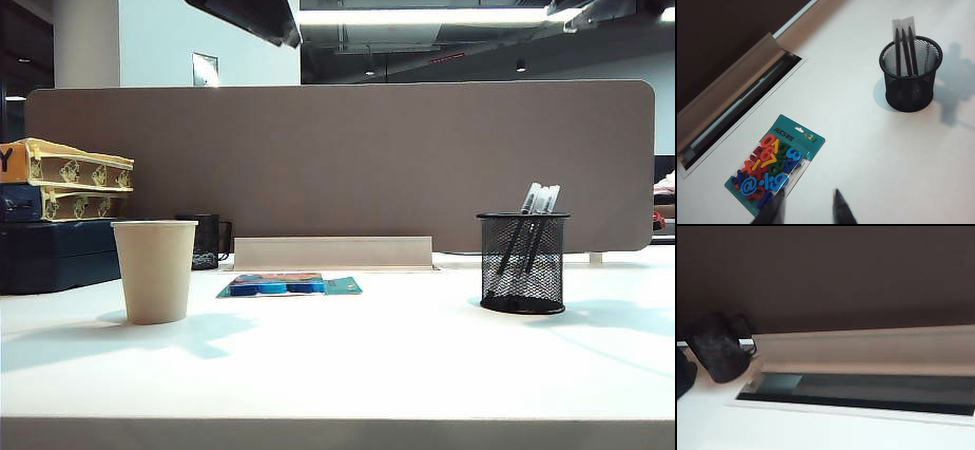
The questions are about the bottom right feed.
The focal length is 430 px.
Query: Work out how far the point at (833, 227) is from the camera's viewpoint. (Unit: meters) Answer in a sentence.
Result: From where the picture was taken, the point at (833, 227) is about 0.552 m away.
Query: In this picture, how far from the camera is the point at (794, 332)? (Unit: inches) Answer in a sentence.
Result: The range from the camera to the point at (794, 332) is 27.9 in.
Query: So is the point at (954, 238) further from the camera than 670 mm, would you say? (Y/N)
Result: N.
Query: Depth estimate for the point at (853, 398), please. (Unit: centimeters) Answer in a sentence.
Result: The point at (853, 398) sits 58.4 cm from the camera.
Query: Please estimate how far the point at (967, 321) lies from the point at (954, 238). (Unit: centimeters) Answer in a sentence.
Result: The point at (967, 321) and the point at (954, 238) are 11.8 cm apart.
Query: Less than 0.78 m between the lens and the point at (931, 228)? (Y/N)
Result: Y.
